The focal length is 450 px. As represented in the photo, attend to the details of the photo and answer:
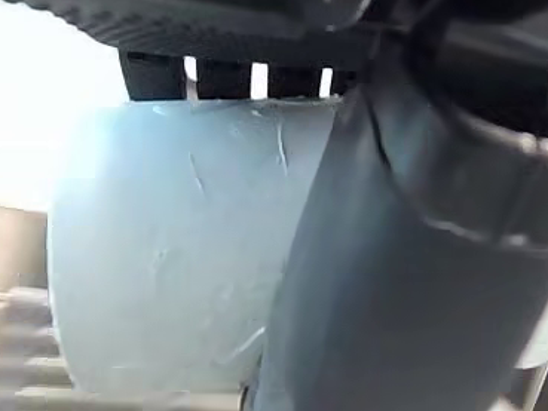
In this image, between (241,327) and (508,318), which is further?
(241,327)

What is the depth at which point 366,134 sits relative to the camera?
0.060m

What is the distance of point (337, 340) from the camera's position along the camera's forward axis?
6.9 centimetres

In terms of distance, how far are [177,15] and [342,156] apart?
0.031m

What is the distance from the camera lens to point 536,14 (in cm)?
5.2

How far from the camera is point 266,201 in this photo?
0.094 m

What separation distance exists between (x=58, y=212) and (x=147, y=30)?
4.3 centimetres

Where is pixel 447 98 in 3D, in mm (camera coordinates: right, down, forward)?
(21, -13, 52)

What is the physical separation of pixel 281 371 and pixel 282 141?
0.044 metres

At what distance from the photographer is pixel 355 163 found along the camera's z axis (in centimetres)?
6.3

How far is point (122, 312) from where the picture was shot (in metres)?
0.095

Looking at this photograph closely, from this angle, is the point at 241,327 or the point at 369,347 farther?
the point at 241,327

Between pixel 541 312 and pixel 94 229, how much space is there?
8.1 centimetres

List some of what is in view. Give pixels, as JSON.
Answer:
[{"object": "cup", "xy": [168, 245]}]

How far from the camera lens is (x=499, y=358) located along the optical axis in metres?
0.070

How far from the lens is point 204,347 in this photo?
96 mm

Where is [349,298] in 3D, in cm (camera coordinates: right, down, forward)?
(1.1, 1.3, 6.6)
